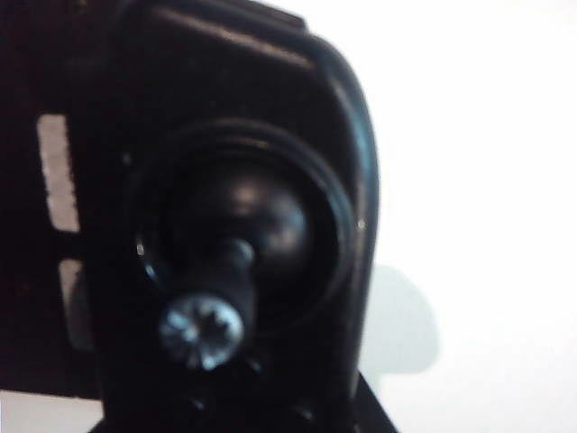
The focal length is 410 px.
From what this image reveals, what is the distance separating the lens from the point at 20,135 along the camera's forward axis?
0.072 metres

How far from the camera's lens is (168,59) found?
0.188 ft

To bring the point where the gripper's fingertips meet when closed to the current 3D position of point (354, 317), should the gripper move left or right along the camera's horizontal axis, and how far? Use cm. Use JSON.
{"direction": "right", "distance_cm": 1.8}

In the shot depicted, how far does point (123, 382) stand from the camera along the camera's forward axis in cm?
7.2

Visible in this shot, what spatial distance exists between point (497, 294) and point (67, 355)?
0.104 metres

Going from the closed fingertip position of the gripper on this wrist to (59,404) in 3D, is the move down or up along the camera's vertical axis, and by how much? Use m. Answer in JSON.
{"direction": "down", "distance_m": 0.024}

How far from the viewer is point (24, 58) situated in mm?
69

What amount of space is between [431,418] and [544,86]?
3.88 inches

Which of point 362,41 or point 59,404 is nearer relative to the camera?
point 362,41

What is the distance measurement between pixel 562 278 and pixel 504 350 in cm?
2.5

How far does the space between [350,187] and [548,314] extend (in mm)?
84

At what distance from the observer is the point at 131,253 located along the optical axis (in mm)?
64

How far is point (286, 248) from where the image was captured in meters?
0.061

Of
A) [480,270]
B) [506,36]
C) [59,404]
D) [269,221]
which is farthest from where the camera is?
[59,404]

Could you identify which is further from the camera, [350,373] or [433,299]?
[433,299]

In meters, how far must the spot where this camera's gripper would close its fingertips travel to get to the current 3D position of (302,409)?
0.028

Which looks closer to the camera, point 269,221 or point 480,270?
point 269,221

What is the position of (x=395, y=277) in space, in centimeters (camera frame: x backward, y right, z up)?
(-10.7, 2.7, -1.6)

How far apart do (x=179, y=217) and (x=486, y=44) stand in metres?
0.070

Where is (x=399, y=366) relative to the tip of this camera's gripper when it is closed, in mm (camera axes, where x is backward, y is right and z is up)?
(-23, 40, -7)

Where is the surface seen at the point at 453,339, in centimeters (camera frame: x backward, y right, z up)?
(-11.4, 4.4, -3.4)

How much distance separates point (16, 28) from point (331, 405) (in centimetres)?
8.2

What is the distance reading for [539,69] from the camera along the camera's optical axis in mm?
85

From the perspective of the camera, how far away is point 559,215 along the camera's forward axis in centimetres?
9.7

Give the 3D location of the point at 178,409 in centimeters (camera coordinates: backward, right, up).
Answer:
(-7.1, -2.0, -3.3)

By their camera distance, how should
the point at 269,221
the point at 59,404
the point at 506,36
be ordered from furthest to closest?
the point at 59,404, the point at 506,36, the point at 269,221

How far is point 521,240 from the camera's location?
0.100 m
